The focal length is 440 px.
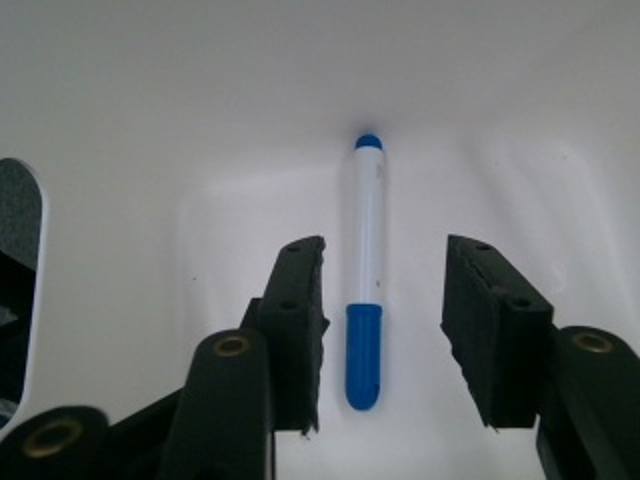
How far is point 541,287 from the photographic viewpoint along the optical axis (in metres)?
0.204

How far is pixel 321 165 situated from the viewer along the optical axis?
0.233 meters

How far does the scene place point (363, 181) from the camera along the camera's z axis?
0.228 meters

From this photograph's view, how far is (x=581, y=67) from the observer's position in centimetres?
18.4

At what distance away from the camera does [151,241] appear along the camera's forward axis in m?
0.219

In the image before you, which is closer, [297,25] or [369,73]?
[297,25]

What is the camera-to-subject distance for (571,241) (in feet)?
0.676

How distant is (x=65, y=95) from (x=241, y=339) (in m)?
0.138

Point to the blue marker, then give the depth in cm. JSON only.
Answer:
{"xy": [365, 271], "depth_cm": 21.9}

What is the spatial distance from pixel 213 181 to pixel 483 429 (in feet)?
0.594

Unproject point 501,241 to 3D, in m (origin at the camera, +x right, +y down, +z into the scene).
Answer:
(0.091, 0.001, 0.214)

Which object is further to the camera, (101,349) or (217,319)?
(217,319)

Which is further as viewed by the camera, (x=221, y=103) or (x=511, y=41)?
(x=221, y=103)

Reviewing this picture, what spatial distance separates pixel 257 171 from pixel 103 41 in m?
0.095

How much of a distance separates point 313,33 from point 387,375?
152mm

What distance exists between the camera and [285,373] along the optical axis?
7.6cm

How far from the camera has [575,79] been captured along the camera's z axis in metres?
0.190

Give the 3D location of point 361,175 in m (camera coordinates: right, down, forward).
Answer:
(0.022, -0.034, 0.228)
